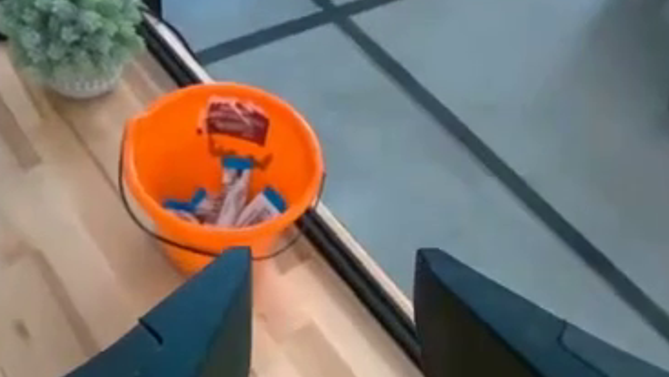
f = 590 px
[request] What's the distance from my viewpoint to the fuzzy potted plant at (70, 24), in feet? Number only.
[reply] 1.9
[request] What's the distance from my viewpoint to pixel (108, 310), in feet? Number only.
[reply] 1.7
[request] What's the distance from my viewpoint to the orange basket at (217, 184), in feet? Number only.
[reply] 2.0
